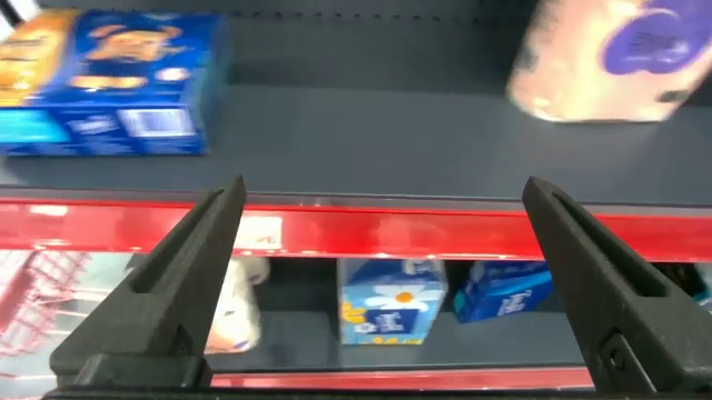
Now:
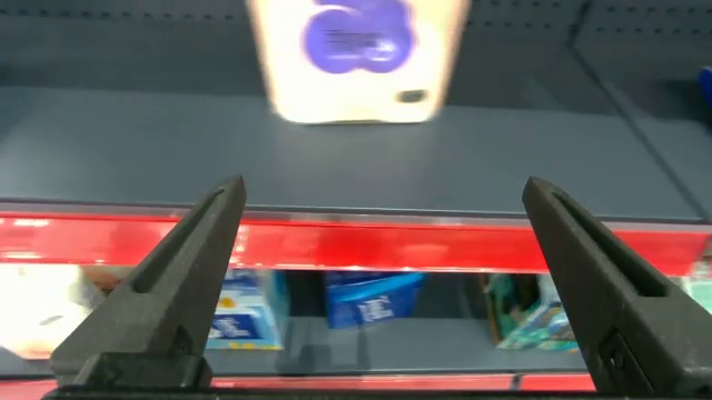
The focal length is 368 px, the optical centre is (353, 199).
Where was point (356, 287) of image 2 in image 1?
[512, 281]
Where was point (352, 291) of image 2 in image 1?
[506, 286]
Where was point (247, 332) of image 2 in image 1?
[401, 327]
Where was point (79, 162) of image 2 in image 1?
[377, 158]
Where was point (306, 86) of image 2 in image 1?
[584, 86]
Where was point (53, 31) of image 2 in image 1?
[263, 31]
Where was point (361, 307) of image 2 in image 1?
[504, 301]
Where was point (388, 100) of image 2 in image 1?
[648, 100]
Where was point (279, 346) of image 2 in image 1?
[421, 340]
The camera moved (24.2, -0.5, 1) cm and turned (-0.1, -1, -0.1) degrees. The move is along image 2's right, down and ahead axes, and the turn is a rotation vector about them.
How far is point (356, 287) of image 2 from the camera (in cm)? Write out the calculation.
Same point in image 1: (512, 281)
Lens distortion: small
Without the rotation = (512, 281) rotated by (0.1, 1, 0.1) degrees = (519, 281)
Shift in x = 519 - 356 = 163 px
Pixels from centre = 519 - 353 = 166 px
Depth = (focal length * move right - pixels from centre * move ahead) / shift = (368 * 24.2 - 166 * 1) / 163 = (8905.6 - 166) / 163 = 8739.6 / 163 = 53.6 cm
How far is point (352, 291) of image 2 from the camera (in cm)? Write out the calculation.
Same point in image 1: (506, 286)
Lens distortion: small
Without the rotation = (506, 286) rotated by (0.1, 1, 0.1) degrees = (513, 286)
Shift in x = 513 - 352 = 161 px
Pixels from centre = 513 - 353 = 160 px
Depth = (focal length * move right - pixels from centre * move ahead) / shift = (368 * 24.2 - 160 * 1) / 161 = (8905.6 - 160) / 161 = 8745.6 / 161 = 54.3 cm
